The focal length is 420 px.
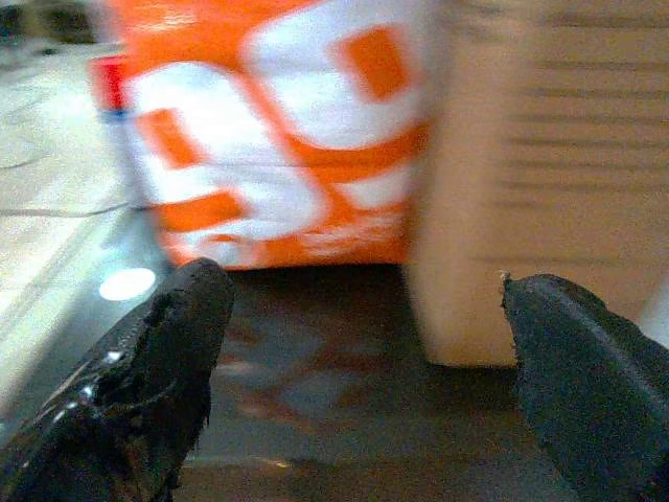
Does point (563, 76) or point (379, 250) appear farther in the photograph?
point (379, 250)

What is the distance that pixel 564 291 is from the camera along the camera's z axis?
83 millimetres

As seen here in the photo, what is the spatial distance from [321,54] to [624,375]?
317 millimetres

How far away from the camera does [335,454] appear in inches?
12.18

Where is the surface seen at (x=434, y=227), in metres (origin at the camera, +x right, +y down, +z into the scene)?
(0.080, -0.016, 0.343)

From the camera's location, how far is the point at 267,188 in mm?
390

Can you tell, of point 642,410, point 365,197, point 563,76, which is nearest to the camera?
point 642,410

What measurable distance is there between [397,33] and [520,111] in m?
0.150

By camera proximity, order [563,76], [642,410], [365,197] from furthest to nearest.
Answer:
1. [365,197]
2. [563,76]
3. [642,410]

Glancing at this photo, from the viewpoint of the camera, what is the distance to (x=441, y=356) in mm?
353

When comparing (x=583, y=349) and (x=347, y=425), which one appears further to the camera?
(x=347, y=425)

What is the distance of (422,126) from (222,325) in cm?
32.1

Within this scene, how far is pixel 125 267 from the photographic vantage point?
1.572ft

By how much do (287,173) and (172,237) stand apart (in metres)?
0.149

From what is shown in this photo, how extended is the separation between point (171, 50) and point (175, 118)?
0.055m

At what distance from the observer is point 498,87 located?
0.224 metres

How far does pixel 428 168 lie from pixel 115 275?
0.356m

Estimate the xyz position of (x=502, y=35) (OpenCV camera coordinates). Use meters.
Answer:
(0.086, -0.109, 0.217)

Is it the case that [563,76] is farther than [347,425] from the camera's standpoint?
No

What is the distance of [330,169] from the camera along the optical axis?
380mm

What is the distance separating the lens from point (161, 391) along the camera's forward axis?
0.068 meters

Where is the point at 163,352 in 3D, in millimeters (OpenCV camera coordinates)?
(-28, 17, 68)

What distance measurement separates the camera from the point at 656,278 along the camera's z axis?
29.6cm
